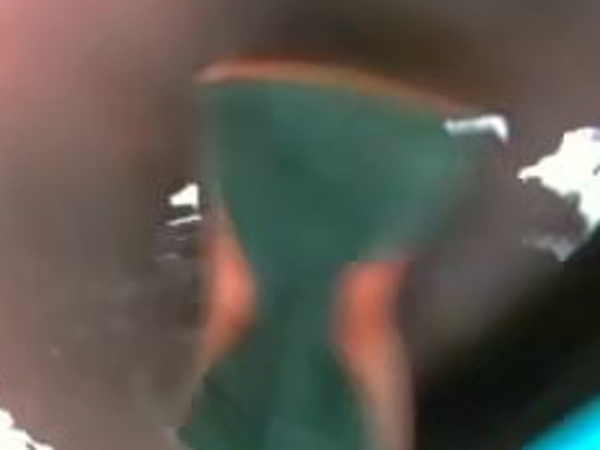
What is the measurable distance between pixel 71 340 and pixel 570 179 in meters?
0.126

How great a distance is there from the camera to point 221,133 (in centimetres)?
17.1

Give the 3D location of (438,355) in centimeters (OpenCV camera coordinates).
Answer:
(3.1, 3.1, 20.2)

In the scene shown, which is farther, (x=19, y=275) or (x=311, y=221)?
(x=19, y=275)

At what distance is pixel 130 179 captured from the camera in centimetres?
20.2

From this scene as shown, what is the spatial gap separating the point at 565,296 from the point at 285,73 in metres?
0.080

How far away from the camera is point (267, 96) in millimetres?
166

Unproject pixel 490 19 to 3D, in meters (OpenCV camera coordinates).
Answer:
(0.040, -0.044, 0.187)

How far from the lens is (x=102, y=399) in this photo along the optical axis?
0.214 meters

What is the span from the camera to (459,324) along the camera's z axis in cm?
20.0

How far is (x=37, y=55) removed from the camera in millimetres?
199

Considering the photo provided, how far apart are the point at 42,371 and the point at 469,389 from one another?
10.7 centimetres

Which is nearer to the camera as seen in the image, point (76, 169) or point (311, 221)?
point (311, 221)

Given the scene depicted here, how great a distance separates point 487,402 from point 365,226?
5.9cm

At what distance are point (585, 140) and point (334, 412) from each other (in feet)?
0.262

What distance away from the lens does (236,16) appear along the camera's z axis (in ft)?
0.631

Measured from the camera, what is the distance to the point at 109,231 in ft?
0.673

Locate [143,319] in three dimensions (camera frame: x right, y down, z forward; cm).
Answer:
(-4.0, 2.4, 20.9)

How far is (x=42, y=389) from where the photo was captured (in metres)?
0.215

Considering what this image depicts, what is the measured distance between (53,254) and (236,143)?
67mm
